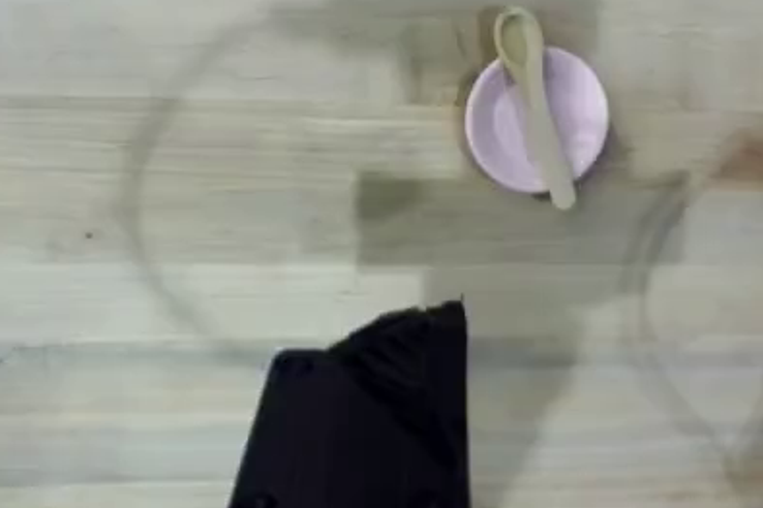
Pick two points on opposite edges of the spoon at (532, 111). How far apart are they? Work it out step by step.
Real span ~ 10.9 cm
Endpoints: (510, 6), (553, 205)
Apparent span = sqrt((553 - 510)**2 + (205 - 6)**2) = 204 px
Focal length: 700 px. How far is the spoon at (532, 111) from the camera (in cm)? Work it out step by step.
Distance = focal length * real span / apparent span = 700 * 10.9 / 204 = 37.4 cm
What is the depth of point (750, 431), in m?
0.46
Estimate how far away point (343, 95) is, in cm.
38.6
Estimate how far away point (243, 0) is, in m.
0.37
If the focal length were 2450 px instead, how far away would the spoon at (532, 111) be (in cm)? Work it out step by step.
Distance = focal length * real span / apparent span = 2450 * 10.9 / 204 = 130.9 cm
